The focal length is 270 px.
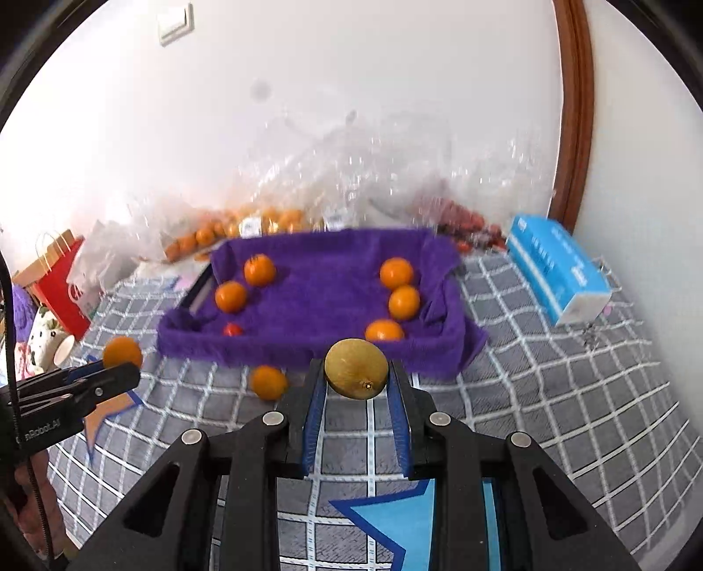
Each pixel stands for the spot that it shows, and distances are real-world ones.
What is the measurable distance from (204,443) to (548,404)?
25.8cm

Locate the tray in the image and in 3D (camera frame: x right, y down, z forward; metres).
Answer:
[325,281], at (-0.040, -0.023, 0.347)

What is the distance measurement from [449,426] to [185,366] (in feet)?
0.980

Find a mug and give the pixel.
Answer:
[48,343]

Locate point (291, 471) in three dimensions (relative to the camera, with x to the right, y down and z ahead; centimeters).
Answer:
(-1.8, 4.9, 6.4)

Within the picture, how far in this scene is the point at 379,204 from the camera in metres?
0.387

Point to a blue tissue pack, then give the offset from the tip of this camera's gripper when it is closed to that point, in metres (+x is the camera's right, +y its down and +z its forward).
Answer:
(558, 268), offset (0.226, -0.071, 0.112)

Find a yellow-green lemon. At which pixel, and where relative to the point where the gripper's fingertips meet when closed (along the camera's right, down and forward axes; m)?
(357, 368), offset (-0.001, -0.009, -0.023)

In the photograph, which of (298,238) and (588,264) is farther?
(298,238)

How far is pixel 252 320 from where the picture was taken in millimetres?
306

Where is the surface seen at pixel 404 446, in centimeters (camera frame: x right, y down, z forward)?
(1.5, 4.5, 7.4)

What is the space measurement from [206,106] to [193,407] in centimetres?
53.2

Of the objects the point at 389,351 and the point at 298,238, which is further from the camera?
the point at 298,238

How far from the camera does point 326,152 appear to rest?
1.330ft

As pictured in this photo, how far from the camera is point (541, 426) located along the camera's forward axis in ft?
0.571

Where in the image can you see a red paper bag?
[62,281]

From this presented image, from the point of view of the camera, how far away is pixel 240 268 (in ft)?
1.274

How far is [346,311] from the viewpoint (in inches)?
11.99

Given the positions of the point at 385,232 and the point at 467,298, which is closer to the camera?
the point at 467,298

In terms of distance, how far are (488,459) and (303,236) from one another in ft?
1.223

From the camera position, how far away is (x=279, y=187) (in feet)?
1.423

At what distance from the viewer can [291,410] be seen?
0.269 feet
